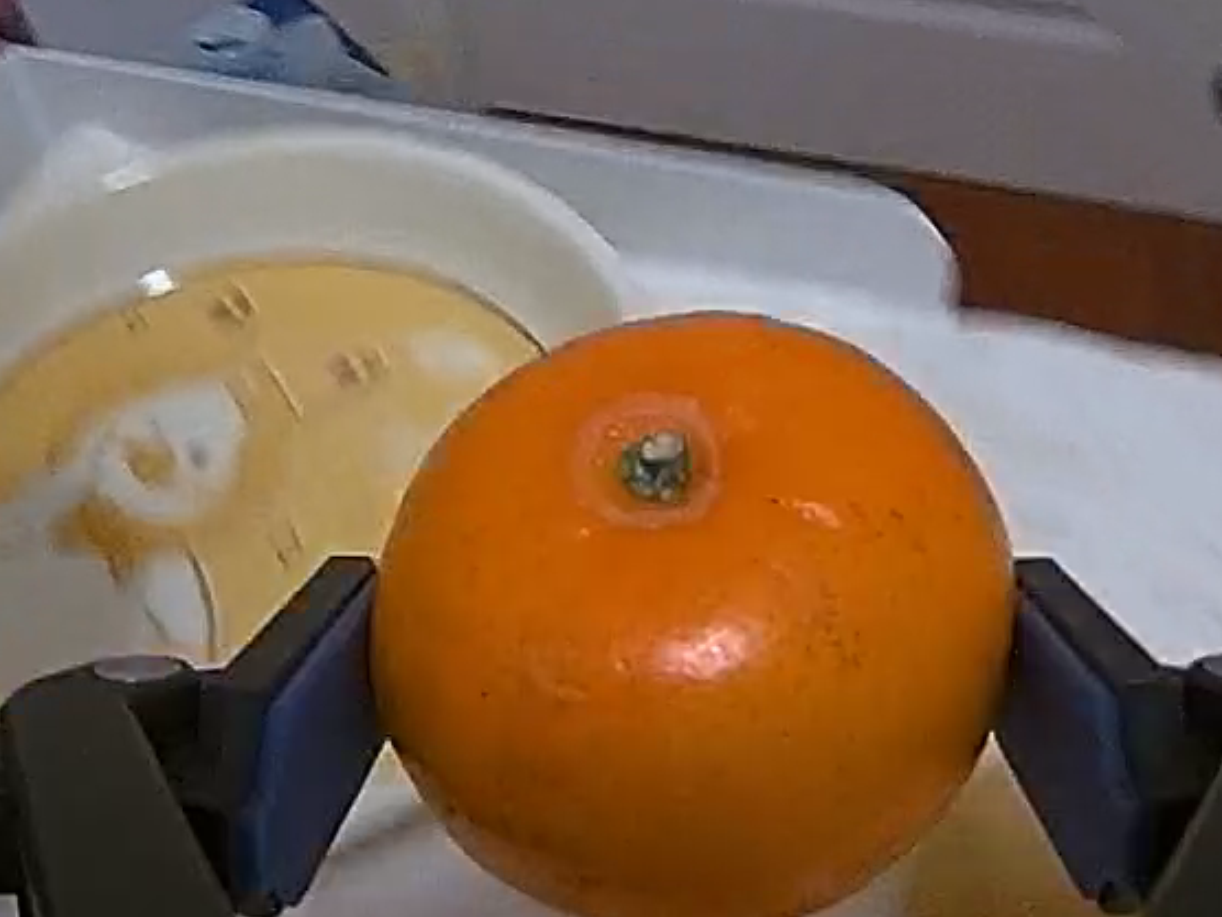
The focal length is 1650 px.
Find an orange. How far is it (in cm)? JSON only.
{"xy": [700, 581], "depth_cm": 11.5}
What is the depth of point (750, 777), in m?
0.112
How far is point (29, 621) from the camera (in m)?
0.333
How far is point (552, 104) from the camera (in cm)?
163.0
